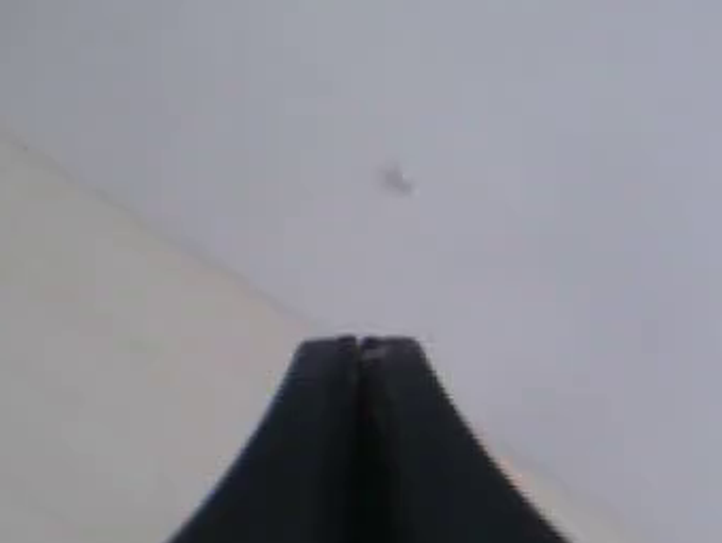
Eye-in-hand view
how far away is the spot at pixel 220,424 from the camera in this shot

589 millimeters

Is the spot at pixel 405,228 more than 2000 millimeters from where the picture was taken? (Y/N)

N

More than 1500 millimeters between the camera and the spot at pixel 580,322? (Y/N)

N

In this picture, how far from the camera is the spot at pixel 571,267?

723 millimeters

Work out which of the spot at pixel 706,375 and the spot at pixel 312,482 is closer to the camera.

the spot at pixel 312,482

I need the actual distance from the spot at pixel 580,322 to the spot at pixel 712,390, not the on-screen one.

111 millimeters

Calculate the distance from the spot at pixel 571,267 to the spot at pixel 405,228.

117 millimeters

